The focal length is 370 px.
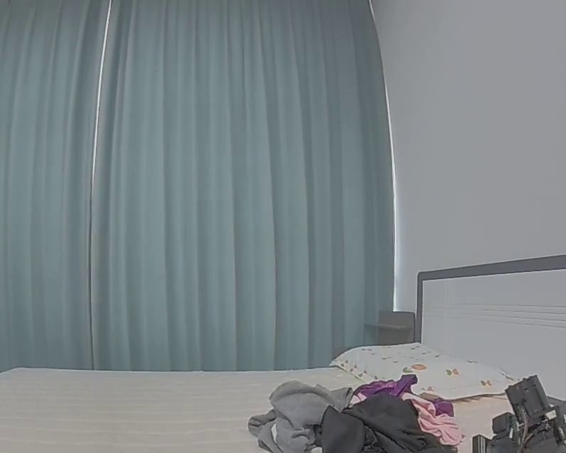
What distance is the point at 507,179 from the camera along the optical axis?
1.29 metres

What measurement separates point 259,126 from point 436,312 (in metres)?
1.35

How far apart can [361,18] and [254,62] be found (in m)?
0.83

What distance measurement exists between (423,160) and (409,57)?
60.9cm

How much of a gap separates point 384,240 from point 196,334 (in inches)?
47.23

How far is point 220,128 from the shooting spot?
208.4 cm

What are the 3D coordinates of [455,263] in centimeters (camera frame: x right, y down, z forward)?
(75.7, 13.4, 156.5)

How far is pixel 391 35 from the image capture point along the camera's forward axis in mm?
2225

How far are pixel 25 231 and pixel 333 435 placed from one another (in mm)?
1957

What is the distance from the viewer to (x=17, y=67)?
193.9 cm

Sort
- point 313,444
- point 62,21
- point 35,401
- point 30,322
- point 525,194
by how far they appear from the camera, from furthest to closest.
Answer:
1. point 62,21
2. point 30,322
3. point 525,194
4. point 35,401
5. point 313,444

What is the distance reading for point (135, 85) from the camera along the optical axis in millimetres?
2033

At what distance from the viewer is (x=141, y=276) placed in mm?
1851

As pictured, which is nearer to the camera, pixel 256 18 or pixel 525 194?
pixel 525 194

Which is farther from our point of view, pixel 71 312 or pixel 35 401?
pixel 71 312

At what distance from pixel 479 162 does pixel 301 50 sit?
4.356 ft

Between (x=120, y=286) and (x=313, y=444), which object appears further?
(x=120, y=286)

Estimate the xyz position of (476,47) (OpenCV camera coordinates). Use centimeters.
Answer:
(80.4, -76.8, 145.9)

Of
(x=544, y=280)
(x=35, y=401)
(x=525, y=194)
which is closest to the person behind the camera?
(x=35, y=401)

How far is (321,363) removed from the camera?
1973 mm

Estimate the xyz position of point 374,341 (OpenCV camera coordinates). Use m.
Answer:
(0.543, 0.640, 2.041)

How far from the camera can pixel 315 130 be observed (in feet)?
7.19

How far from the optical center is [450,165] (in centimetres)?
165.3
